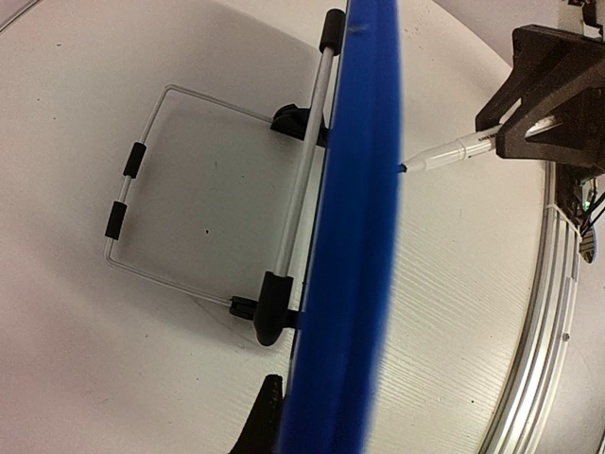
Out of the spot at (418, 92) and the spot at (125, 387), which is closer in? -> The spot at (125, 387)
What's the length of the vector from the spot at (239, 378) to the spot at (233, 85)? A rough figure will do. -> 25 cm
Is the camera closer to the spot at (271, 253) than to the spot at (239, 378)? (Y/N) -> N
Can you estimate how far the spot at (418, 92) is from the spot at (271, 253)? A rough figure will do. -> 26 cm
